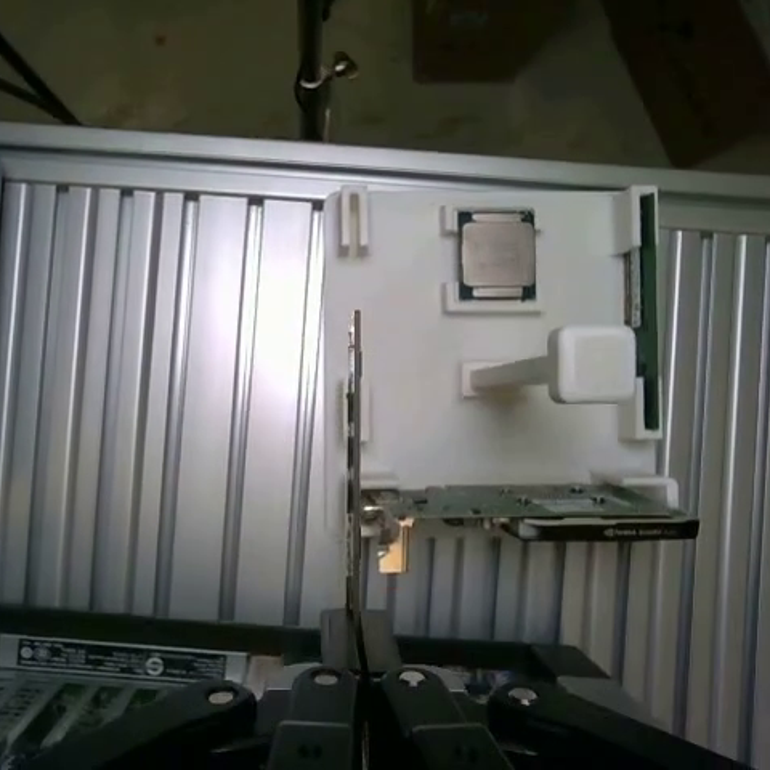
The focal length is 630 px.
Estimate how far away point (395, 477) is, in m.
0.371
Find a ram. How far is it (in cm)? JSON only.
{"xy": [647, 313], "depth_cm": 35.7}
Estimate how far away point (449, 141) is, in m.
1.260
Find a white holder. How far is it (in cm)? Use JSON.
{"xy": [422, 368], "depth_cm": 37.5}
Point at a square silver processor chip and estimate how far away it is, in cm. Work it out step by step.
Location: (496, 254)
Edge pixels: (496, 210), (496, 300)
Span in pixels = 300 - 210 = 90 px
Physical span ≈ 5.3 cm
Distance = focal length * physical span / span in pixels = 630 * 5.3 / 90 = 37.1 cm
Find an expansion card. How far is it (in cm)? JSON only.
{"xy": [534, 514], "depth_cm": 30.1}
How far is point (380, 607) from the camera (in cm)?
38.1
